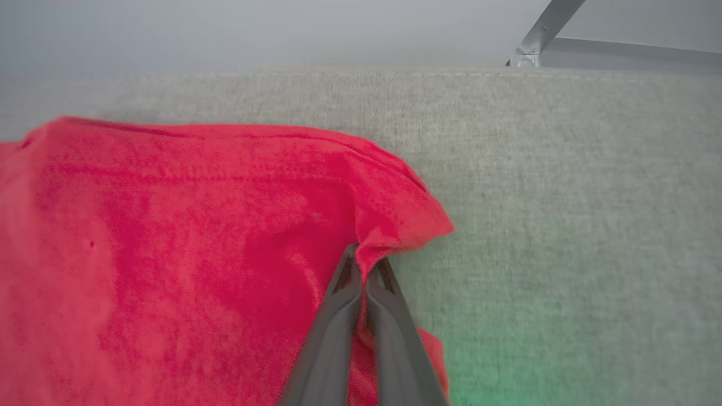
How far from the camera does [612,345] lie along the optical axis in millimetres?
91

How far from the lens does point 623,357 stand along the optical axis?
3.53 inches

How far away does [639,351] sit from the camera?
90 mm

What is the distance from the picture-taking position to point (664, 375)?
99 mm

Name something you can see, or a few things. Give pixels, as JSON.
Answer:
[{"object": "red jersey", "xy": [168, 254]}, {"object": "metal bracket", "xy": [541, 33]}]

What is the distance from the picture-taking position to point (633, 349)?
0.294 feet
